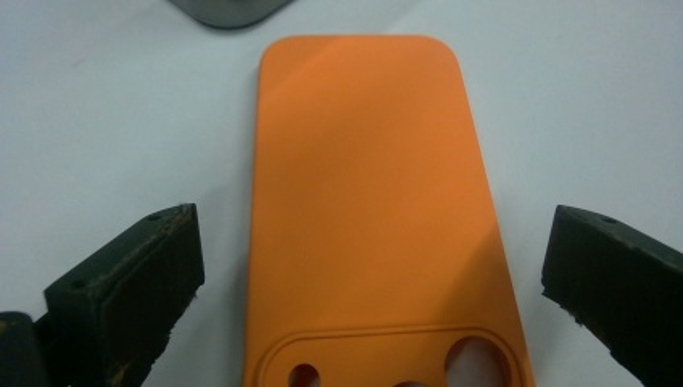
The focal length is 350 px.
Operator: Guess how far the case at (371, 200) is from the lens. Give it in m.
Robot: 0.108 meters
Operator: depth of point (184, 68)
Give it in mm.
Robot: 140 millimeters
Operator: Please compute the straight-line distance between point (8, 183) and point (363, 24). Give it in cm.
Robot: 14.6 centimeters
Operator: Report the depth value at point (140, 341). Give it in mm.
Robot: 62 millimeters
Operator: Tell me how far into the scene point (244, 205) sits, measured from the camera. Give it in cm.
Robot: 11.9 centimeters
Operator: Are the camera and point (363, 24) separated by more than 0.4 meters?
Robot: no
